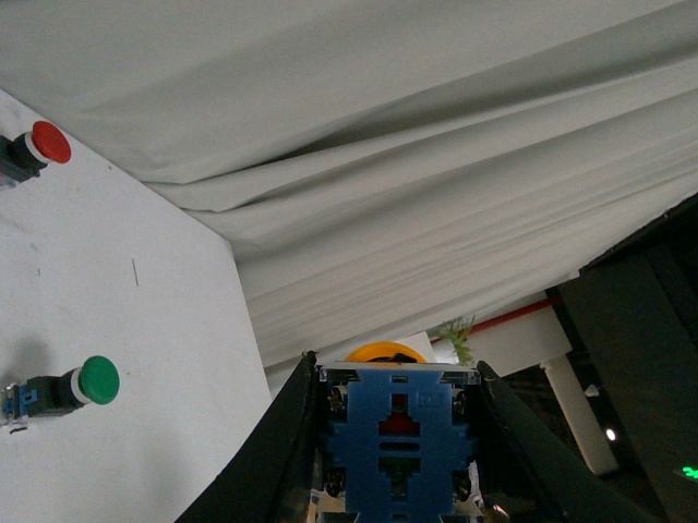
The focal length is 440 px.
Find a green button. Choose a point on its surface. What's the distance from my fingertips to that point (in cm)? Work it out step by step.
Where the fingertips would meet: pixel (387, 359), depth ~ 10.2 cm
Green button: pixel (98, 380), depth ~ 33.0 cm
Forward = object depth - fingertip depth = 33.0 - 10.2 = 22.8 cm
Right of the fingertips ~ -20.0 cm
Down from the fingertips ~ 6.5 cm
Straight-line distance = sqrt(forward**2 + right**2 + down**2) = sqrt(22.8**2 + (-20.0)**2 + 6.5**2) = 31.0 cm
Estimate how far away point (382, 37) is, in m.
0.494
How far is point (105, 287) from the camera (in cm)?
49.2
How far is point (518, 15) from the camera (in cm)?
51.4
